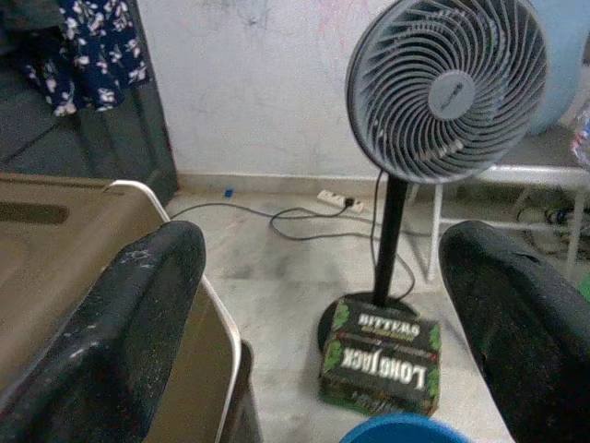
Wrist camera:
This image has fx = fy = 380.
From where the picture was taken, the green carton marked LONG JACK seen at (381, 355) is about 76 centimetres away.
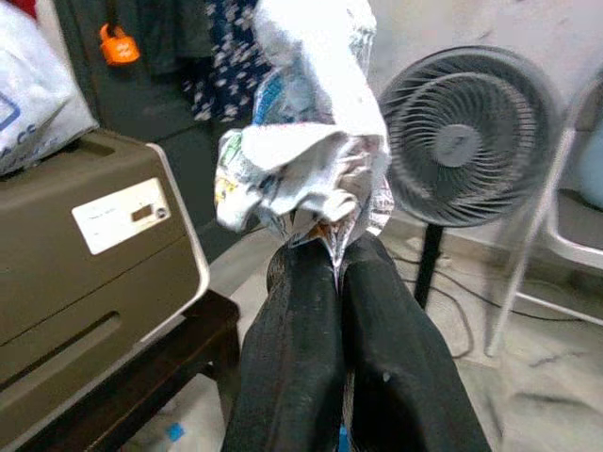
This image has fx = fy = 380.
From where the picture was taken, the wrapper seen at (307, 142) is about 7 centimetres away.
